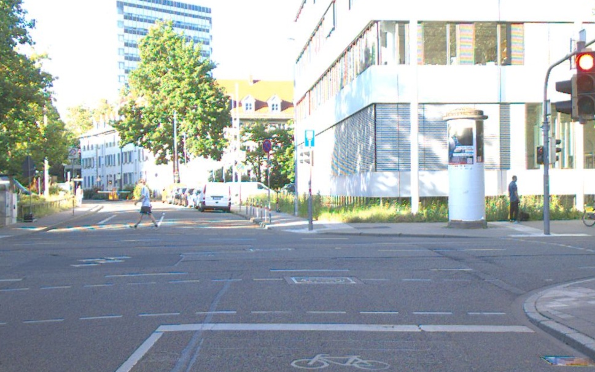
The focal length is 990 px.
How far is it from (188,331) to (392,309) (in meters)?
3.06

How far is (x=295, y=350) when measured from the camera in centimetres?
958

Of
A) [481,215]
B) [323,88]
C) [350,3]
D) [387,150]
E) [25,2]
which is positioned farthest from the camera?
[323,88]

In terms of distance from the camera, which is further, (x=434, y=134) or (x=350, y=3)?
(x=350, y=3)

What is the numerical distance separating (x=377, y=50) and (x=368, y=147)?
4.84 meters

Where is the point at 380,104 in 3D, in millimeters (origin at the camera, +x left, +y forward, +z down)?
(-3952, 46965, -3673)

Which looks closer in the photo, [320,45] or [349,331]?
[349,331]

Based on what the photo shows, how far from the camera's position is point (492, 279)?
1676cm

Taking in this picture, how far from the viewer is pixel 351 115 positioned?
180 feet

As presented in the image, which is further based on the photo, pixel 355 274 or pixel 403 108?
pixel 403 108

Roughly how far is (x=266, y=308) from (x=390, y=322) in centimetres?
195

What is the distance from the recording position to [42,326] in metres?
11.9

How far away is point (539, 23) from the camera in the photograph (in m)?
47.6

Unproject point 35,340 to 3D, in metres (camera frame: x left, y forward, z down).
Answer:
(2.86, 10.97, 1.61)

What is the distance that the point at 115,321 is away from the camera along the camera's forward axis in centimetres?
1208

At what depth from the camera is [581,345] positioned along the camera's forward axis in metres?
10.2

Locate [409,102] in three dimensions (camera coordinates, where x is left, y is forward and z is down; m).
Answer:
(-5.33, 47.06, -3.81)

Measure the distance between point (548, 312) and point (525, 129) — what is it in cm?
4498

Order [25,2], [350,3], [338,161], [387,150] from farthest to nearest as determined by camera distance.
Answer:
[338,161] > [350,3] > [387,150] > [25,2]

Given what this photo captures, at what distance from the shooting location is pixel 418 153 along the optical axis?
141 feet

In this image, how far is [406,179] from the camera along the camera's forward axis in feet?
154

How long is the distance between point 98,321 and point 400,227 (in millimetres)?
24988

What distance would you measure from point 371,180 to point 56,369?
39.2 m
